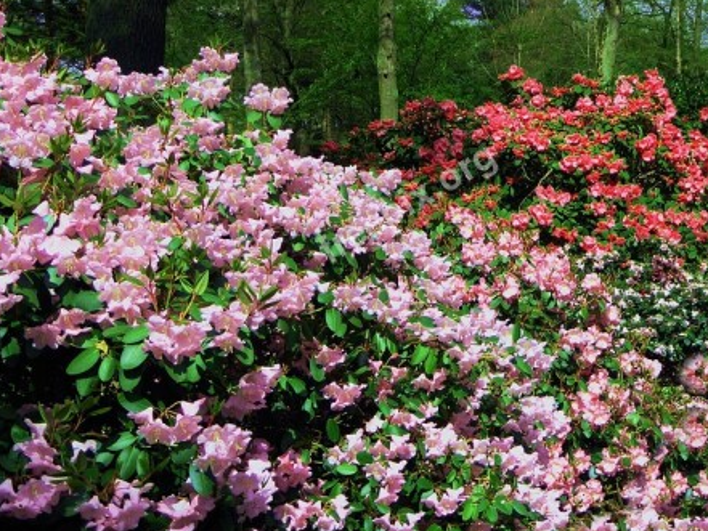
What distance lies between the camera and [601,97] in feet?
27.6

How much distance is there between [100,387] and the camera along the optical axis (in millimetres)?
2382

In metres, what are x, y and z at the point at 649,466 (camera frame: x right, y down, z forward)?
(1.68, 1.14, 4.65)

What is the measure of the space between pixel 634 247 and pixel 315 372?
550cm

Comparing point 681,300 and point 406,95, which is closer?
point 681,300

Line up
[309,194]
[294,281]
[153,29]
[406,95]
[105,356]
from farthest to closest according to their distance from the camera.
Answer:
[406,95] → [153,29] → [309,194] → [294,281] → [105,356]

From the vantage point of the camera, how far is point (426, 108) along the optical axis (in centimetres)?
871

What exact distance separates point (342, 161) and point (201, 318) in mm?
7413

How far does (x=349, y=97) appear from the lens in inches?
1025

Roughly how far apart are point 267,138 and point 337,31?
22.9m

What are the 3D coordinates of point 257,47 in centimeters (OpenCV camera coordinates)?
(-201, -465, 1826)

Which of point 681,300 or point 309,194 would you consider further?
point 681,300

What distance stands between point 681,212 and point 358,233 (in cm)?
525

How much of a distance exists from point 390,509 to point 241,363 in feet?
2.78

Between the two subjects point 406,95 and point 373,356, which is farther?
point 406,95

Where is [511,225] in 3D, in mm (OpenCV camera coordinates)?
(1341, -342, 7062)

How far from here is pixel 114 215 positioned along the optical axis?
9.10 feet

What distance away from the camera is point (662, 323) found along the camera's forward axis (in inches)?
237

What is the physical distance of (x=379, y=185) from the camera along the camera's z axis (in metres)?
3.87

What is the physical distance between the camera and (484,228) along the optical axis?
6.37m

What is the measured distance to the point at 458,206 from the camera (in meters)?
7.05

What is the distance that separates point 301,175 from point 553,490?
186 cm

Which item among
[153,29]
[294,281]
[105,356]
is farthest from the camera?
[153,29]
